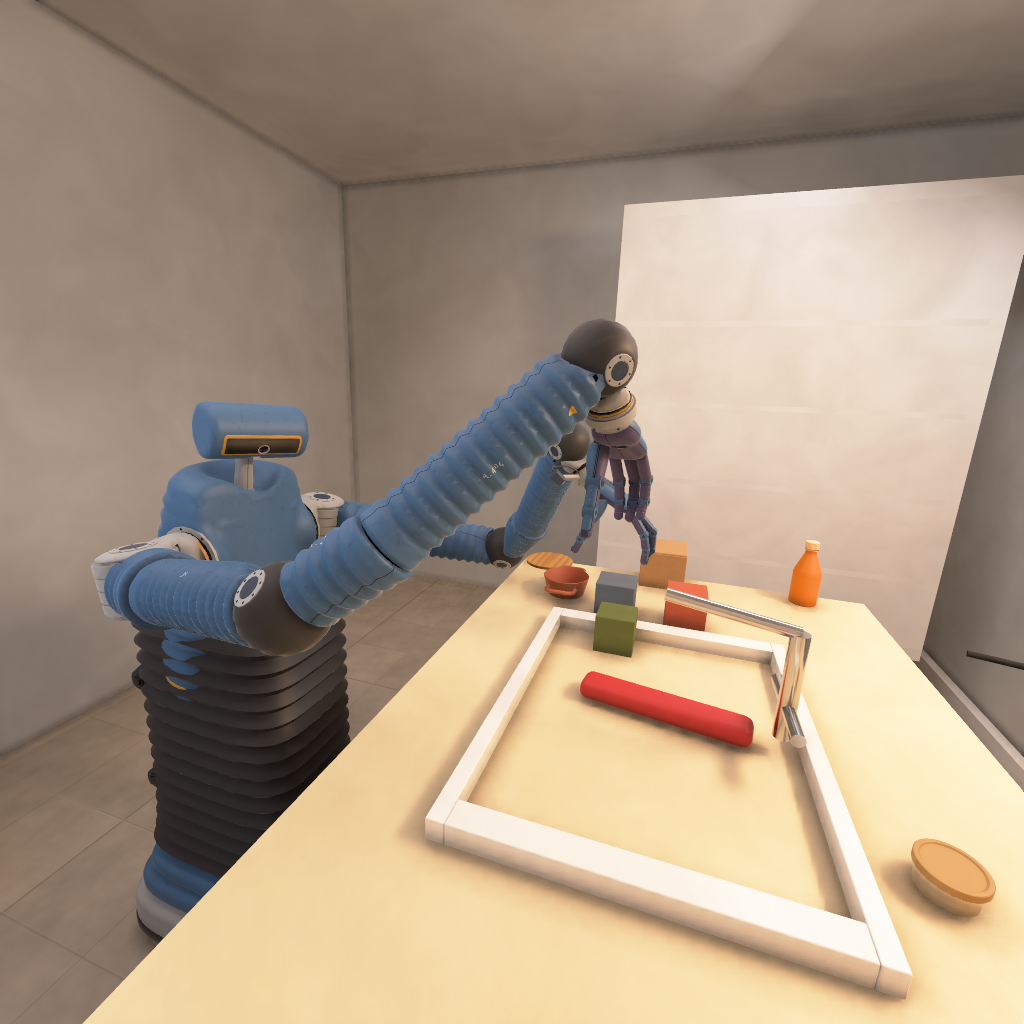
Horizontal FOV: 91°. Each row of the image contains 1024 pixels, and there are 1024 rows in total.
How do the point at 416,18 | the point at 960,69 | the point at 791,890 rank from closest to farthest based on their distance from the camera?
1. the point at 791,890
2. the point at 416,18
3. the point at 960,69

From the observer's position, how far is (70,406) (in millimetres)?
2007

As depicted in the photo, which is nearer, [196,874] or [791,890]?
[791,890]

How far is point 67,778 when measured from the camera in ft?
5.959

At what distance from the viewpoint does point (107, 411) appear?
2.138m

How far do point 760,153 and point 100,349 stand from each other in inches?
128.76

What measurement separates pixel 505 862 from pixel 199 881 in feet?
3.661

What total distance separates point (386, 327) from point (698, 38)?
2.305 m

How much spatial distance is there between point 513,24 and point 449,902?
2524mm

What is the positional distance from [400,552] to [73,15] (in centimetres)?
271.7

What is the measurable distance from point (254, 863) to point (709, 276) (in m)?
2.467

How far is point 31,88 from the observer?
178.8 cm

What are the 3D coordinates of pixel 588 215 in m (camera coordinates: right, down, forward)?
(0.446, -1.729, 2.922)

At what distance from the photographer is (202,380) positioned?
2543 mm

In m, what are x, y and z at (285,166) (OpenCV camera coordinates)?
(-1.310, -1.998, 2.896)

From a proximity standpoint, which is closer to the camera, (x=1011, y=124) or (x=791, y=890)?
(x=791, y=890)

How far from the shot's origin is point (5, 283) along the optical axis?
1.777m

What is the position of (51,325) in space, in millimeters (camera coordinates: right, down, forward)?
(-1764, -714, 1918)

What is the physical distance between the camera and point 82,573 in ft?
6.934

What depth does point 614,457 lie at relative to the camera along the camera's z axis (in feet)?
2.307

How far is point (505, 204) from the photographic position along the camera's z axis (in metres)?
3.054

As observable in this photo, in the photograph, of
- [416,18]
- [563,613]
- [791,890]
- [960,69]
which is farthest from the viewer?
[960,69]
